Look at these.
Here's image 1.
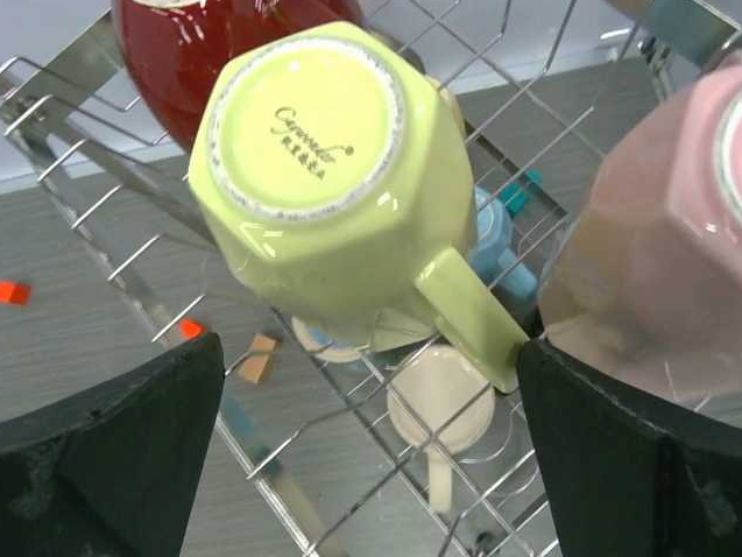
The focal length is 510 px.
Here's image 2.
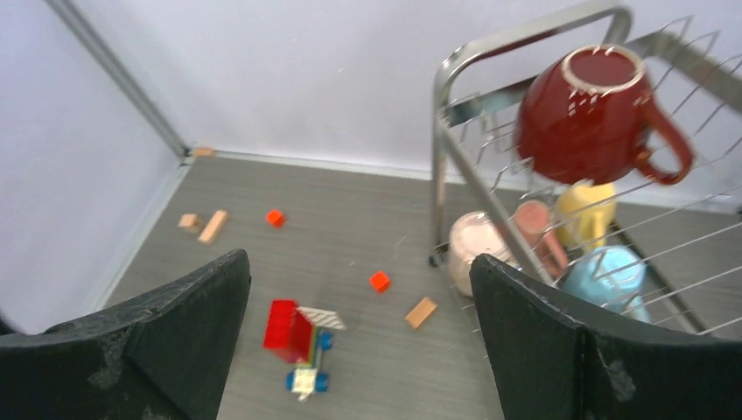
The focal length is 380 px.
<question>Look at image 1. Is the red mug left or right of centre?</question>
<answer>left</answer>
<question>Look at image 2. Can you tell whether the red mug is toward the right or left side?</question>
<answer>right</answer>
